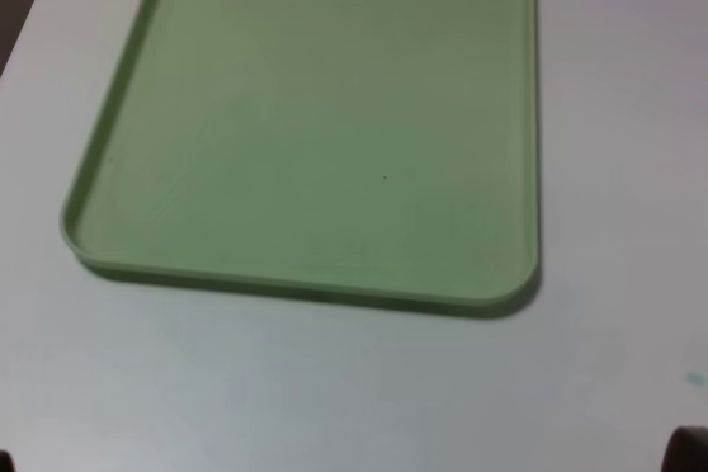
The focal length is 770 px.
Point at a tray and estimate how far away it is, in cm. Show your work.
Position in the image: (334, 151)
Edges: (84, 157), (536, 157)
Apparent size = 536 - 84 = 452 px
True size: about 26.9 cm
Depth = focal length * true size / apparent size = 770 * 26.9 / 452 = 45.8 cm
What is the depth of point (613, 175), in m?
0.457
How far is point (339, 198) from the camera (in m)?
0.450
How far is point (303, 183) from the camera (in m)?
0.457
